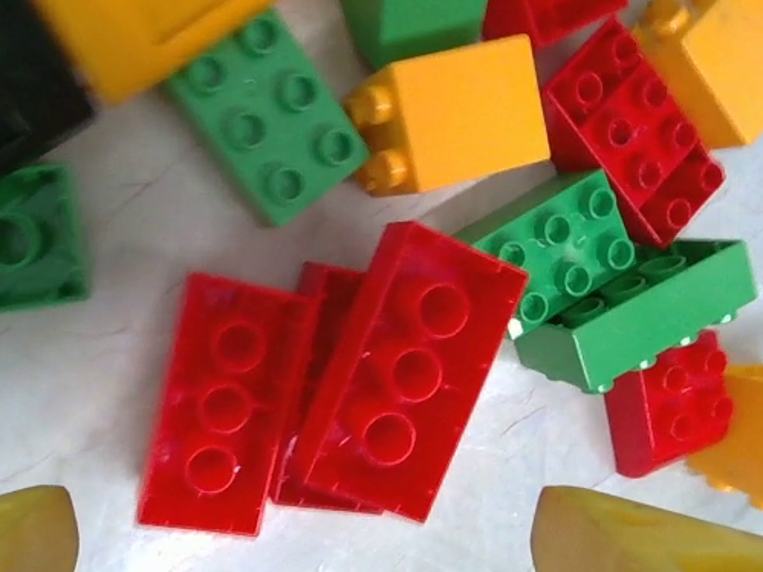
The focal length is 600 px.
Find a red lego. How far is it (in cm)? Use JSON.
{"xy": [402, 383], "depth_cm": 14.0}
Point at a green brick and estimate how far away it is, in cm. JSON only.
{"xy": [280, 133], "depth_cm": 14.9}
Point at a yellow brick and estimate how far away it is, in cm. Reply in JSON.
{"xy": [722, 46], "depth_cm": 16.4}
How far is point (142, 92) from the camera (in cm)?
15.9
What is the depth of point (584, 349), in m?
0.16
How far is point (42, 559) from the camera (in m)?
0.08
